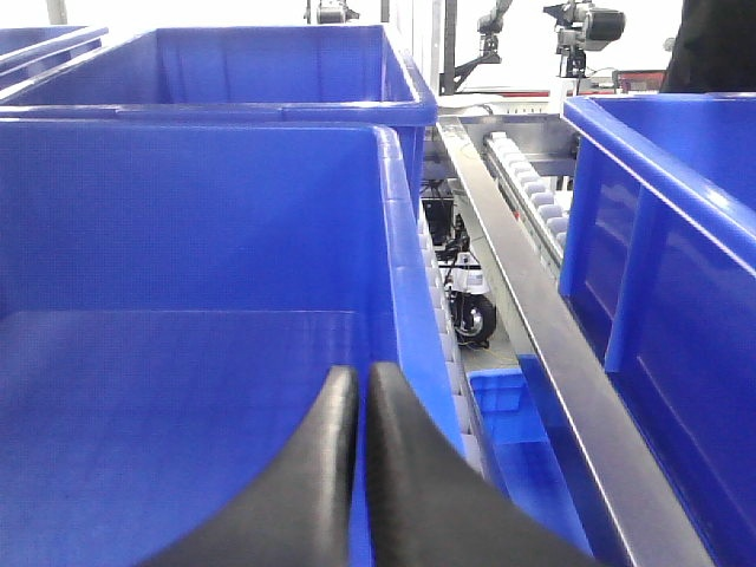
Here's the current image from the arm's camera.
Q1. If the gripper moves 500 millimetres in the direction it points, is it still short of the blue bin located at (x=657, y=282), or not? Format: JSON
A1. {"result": false}

